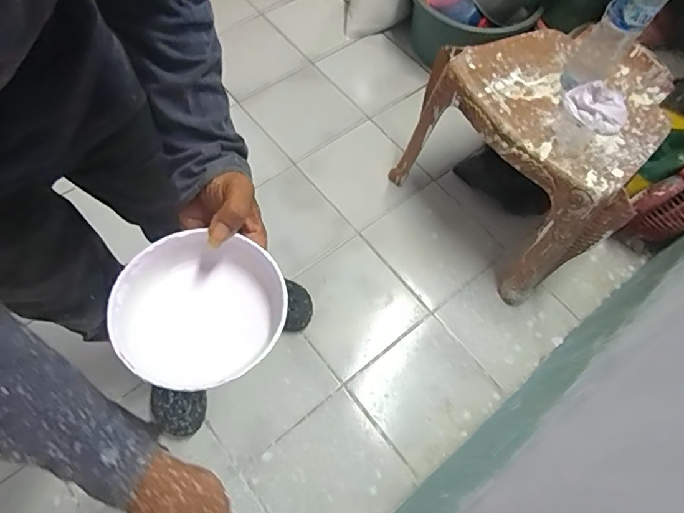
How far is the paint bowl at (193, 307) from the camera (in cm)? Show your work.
Opposite edges: (107, 309), (287, 309)
Physical size ≈ 15.2 cm
Size in the image = 287 - 107 = 180 px
Focal length ≈ 480 px
Depth = focal length * physical size / size in the image = 480 * 15.2 / 180 = 40.5 cm
